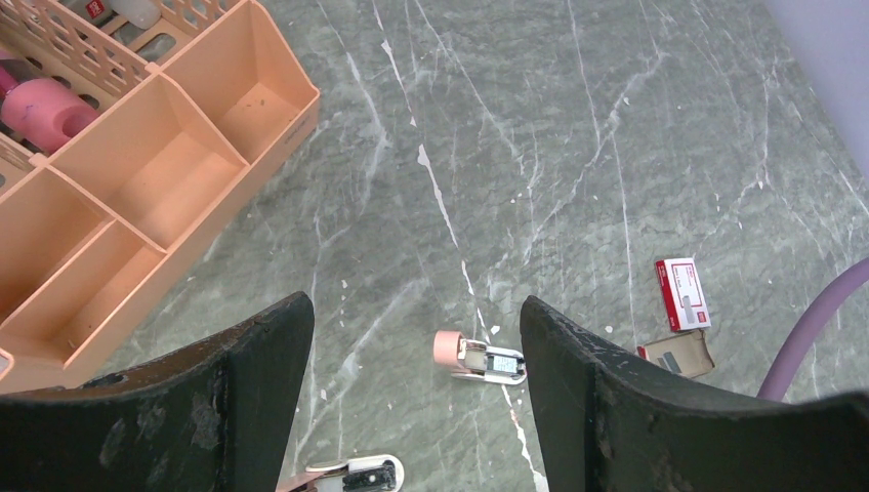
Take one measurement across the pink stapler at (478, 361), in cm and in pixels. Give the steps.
Actual size: about 2.9 cm
Edges: (473, 379), (485, 343)
Apparent size = sqrt((485 - 473)^2 + (379 - 343)^2) = 38 px
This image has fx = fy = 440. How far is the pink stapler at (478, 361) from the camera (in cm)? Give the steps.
Distance from the camera = focal length * actual size / apparent size = 440 * 2.9 / 38 = 33.6 cm
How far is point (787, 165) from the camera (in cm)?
54.6
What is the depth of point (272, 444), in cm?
11.2
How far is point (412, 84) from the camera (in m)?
0.42
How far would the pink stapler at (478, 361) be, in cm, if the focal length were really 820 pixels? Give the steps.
Distance from the camera = focal length * actual size / apparent size = 820 * 2.9 / 38 = 62.6 cm
